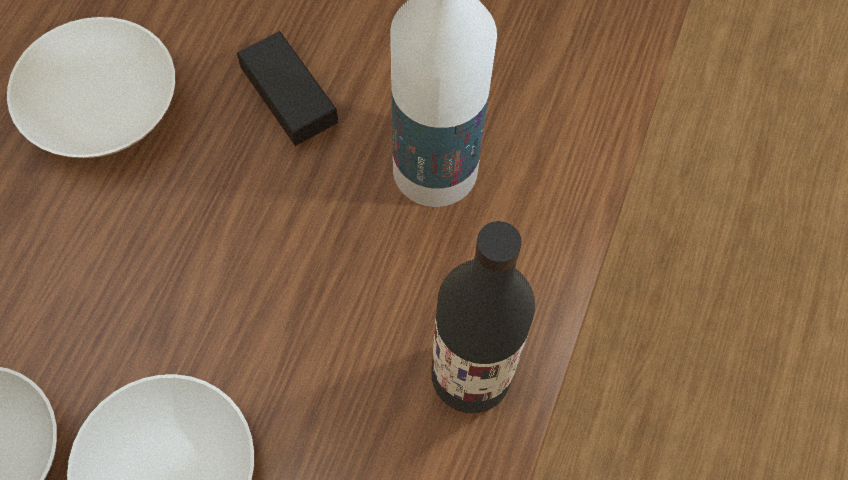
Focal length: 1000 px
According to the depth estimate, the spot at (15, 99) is 102 centimetres from the camera.
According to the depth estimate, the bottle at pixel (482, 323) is 74 centimetres from the camera.
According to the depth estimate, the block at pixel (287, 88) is 104 centimetres from the camera.
